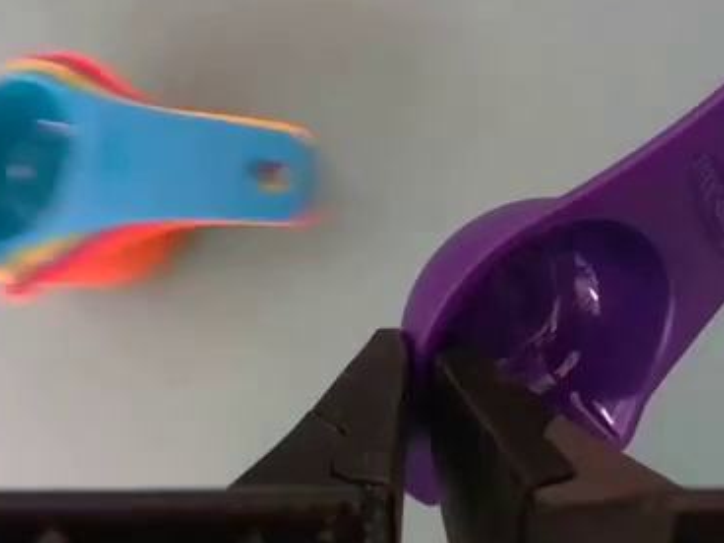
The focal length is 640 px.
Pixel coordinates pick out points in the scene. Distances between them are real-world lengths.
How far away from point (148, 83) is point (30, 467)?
17.1 cm

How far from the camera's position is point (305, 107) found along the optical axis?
24.9 centimetres

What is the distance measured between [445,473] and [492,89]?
0.571ft

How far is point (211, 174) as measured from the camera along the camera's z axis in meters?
0.192

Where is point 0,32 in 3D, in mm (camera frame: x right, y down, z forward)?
(-172, -114, 295)

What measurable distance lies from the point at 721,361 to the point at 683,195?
4.60 inches

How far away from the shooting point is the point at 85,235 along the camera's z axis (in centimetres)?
20.2

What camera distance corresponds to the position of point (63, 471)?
0.874 ft

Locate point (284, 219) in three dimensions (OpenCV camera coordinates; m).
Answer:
(-0.024, -0.016, 0.193)

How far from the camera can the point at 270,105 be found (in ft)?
0.833

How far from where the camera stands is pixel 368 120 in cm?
24.2

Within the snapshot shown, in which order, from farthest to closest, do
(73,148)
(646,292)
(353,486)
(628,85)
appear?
(628,85)
(73,148)
(646,292)
(353,486)

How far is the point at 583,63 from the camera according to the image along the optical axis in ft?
0.727

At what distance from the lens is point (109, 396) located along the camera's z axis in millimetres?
263

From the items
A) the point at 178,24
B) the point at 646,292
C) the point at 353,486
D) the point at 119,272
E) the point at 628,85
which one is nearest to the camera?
the point at 353,486

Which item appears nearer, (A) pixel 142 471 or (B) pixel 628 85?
(B) pixel 628 85

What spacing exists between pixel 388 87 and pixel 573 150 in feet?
0.237

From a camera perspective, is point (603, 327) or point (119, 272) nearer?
point (603, 327)

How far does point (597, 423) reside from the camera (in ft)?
0.399

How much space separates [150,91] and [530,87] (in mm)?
158

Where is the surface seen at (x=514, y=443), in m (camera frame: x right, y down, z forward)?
(0.016, 0.018, 0.067)

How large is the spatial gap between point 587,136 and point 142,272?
0.177 metres
